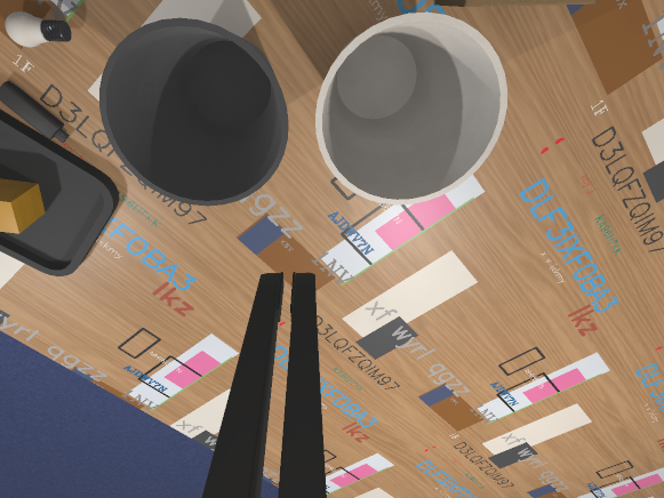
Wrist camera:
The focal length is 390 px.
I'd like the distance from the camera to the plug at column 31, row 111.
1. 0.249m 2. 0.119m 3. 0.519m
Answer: 1
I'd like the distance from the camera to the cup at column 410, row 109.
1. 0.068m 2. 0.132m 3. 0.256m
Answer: 3
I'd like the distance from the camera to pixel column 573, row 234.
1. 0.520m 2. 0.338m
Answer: 2
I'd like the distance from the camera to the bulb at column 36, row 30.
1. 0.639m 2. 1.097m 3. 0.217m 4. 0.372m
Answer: 3
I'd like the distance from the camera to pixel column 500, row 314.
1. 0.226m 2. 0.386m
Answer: 2
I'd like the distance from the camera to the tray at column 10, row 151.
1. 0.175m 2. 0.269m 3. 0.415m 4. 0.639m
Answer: 2
